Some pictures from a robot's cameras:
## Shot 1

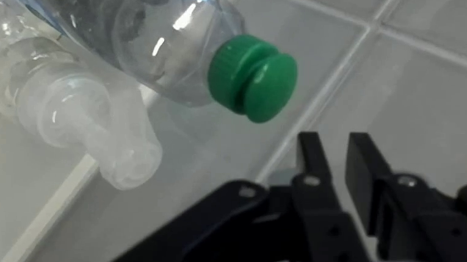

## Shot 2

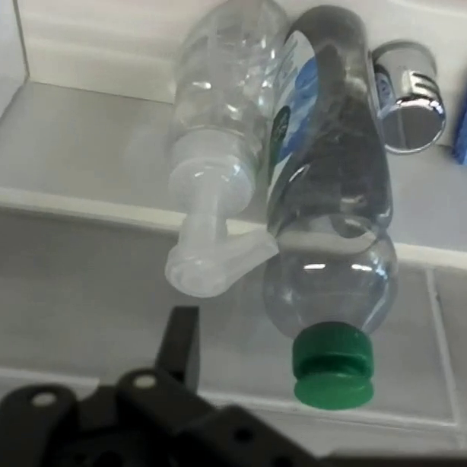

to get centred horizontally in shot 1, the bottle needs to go right.
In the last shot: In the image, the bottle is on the right.
